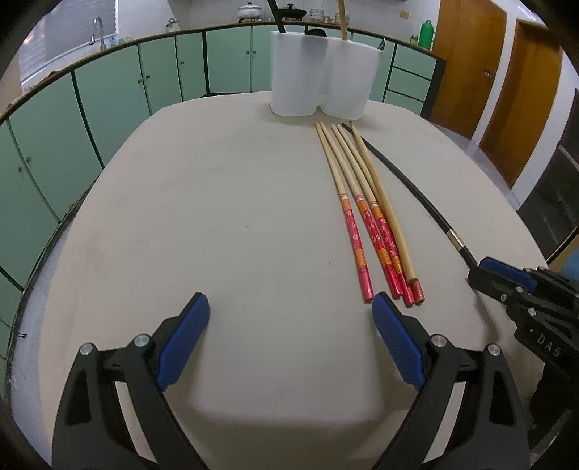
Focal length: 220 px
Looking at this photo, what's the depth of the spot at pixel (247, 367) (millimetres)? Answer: approx. 96 millimetres
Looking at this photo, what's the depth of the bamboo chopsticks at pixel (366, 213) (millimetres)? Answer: approx. 161 millimetres
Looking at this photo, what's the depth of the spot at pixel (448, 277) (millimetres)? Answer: approx. 133 millimetres
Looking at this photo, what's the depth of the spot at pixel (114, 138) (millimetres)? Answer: approx. 924 millimetres
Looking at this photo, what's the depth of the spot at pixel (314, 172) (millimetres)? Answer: approx. 195 millimetres
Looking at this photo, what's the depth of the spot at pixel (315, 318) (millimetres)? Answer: approx. 115 millimetres
